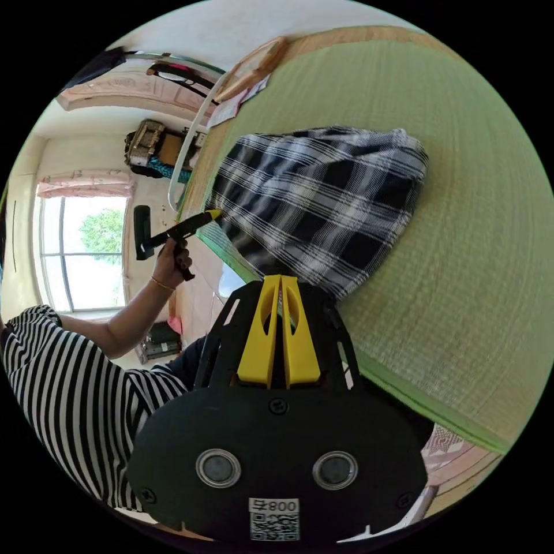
**Along the viewing direction, how far away is the spot at (384,375) in mm? A rough figure will do. Tell me briefly.**
Depth: 149 mm.

**Would you say the spot at (395,393) or the spot at (209,294) is farther from the camera? Tell me briefly.**
The spot at (209,294) is further.

**Is the spot at (179,266) more in the foreground than the spot at (269,208)?**
No.

**How far does the camera sit from the spot at (249,168) in mm? A rough figure will do. Tell me briefly.**
Looks like 287 mm.

**Find the depth of the spot at (399,350). Give it in mm. A rough figure will do. Tell me briefly.**
Its depth is about 141 mm.

